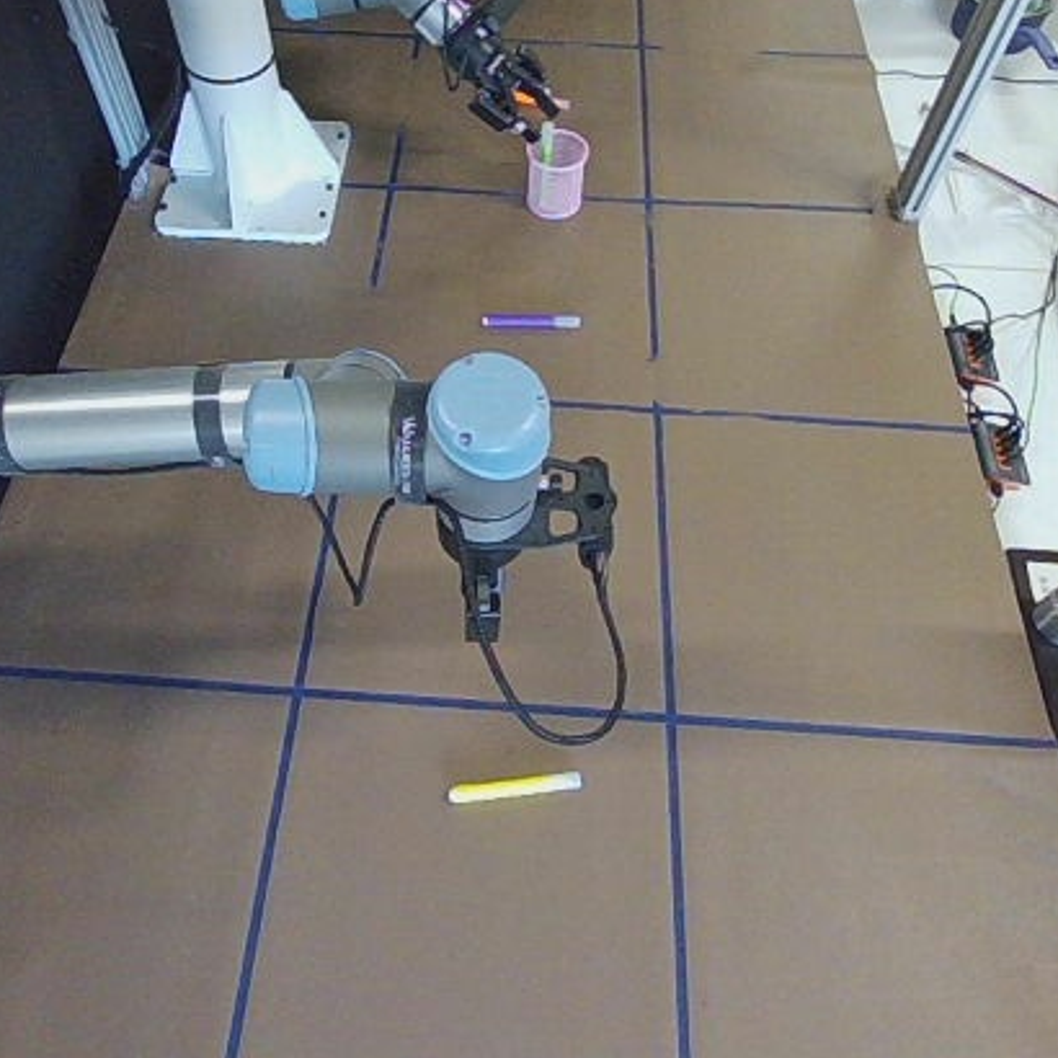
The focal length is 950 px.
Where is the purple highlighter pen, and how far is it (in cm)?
(489, 321), 132.1 cm
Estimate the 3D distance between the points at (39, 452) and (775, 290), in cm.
100.9
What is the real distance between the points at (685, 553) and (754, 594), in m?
0.090
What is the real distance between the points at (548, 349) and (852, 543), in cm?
45.6
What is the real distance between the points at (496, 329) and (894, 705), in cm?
67.0
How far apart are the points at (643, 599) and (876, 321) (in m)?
0.555
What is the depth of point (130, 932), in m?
0.892
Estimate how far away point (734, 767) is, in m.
0.978
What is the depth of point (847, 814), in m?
0.951
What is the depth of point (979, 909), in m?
0.903
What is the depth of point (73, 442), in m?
0.720
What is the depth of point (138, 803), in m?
0.956
